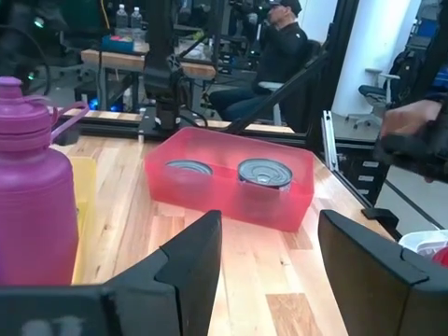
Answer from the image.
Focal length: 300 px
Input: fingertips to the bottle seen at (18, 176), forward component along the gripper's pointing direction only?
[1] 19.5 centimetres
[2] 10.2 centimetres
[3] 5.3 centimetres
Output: [2]
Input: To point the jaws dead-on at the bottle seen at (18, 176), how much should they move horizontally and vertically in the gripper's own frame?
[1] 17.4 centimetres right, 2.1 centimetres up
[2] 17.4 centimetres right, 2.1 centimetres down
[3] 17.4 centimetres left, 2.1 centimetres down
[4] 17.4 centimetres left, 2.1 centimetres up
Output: [3]
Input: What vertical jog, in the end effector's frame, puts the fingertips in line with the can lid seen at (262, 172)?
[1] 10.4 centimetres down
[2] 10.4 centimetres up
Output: [1]
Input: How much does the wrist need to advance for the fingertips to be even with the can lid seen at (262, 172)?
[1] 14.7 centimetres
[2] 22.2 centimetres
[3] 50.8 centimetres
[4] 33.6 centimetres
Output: [4]
